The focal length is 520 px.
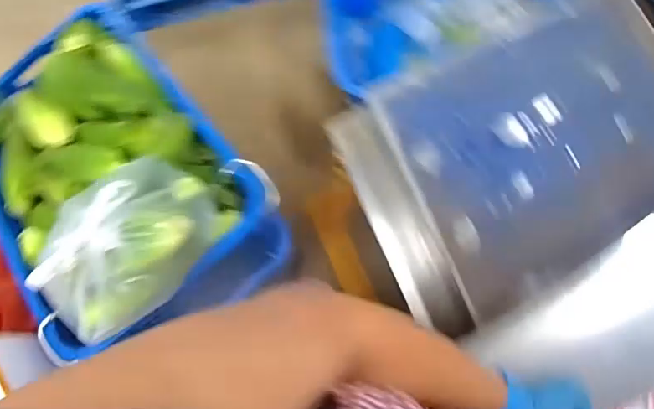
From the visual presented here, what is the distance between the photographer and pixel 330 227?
147.3 cm

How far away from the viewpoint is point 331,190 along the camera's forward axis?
1474 mm

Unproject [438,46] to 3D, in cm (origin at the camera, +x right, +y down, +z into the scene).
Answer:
(30.2, -40.3, 129.5)

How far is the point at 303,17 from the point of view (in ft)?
5.012

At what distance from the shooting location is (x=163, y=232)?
0.711 metres

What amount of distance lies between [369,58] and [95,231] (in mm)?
1020

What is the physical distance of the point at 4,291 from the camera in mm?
1103

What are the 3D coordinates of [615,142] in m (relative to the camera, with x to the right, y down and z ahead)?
(0.517, -0.092, 0.809)

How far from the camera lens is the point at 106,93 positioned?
93.4cm

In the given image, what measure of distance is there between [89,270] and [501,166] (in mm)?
663

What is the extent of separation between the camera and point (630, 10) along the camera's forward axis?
85.0 centimetres

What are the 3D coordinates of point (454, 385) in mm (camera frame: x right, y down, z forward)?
(102, 141, 378)

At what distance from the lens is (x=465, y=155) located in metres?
0.835

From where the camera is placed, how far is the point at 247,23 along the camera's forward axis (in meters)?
1.555
